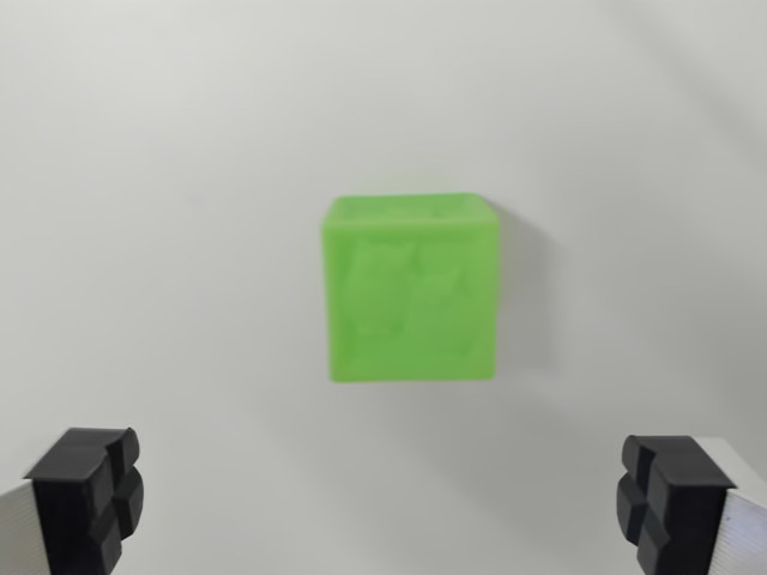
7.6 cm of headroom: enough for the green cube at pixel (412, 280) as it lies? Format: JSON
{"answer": true}

